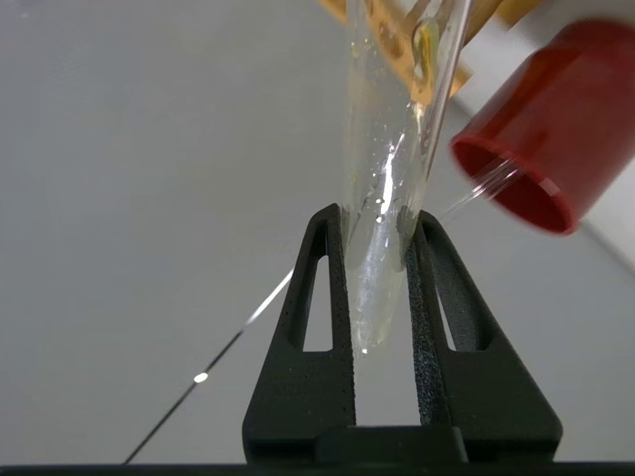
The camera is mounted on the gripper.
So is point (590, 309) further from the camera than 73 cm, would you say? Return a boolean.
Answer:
false
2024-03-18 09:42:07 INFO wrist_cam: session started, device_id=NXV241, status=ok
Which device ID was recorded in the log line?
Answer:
The recorded device ID is NXV241.
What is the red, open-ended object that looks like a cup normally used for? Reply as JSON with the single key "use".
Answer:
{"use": "holding drinks"}
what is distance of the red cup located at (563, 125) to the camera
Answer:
19.2 cm
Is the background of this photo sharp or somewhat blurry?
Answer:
Somewhat blurry
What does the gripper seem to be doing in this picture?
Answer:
Holding a clear, shiny object
